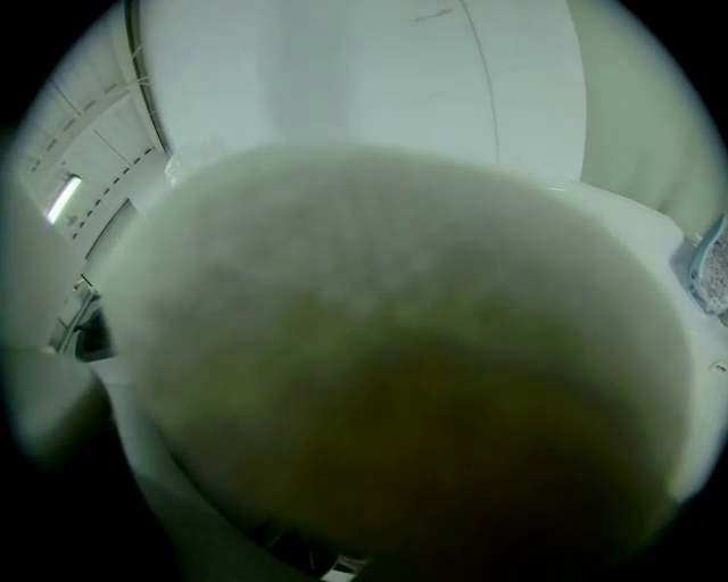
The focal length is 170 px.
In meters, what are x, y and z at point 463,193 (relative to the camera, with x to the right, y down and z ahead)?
(0.119, -0.117, 0.176)

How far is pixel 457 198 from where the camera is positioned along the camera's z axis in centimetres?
18.1

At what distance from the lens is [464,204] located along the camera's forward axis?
0.177m

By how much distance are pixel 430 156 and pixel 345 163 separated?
145 millimetres

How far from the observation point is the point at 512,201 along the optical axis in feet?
0.467

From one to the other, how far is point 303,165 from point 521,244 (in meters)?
0.398

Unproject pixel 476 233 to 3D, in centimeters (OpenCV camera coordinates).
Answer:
(12.2, -6.3, 16.5)

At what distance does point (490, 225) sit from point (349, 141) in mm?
247

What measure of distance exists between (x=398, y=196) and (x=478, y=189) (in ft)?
0.338

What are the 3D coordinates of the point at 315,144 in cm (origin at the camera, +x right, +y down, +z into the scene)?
(-9.5, -27.9, 26.4)

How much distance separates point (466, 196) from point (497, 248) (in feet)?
0.247

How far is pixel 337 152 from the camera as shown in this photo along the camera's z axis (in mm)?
252

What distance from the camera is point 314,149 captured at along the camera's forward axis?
27.1 centimetres

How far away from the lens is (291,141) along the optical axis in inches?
11.40

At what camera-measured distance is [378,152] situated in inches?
8.48

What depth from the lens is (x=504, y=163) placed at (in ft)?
0.433

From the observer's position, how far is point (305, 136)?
264 mm
